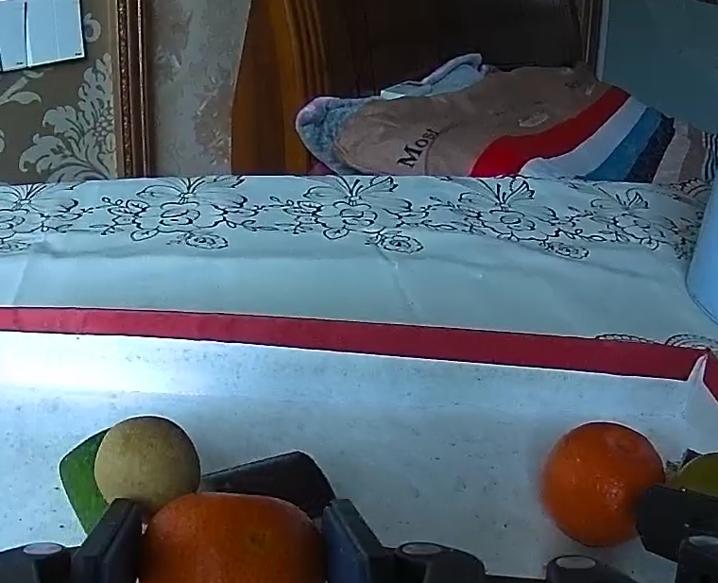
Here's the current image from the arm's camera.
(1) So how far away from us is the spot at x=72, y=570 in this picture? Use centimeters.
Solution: 9.6
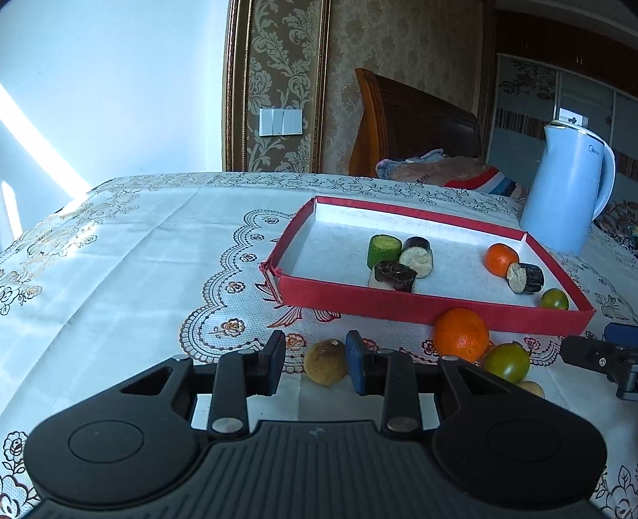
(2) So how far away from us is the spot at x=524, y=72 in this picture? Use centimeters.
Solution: 230.8
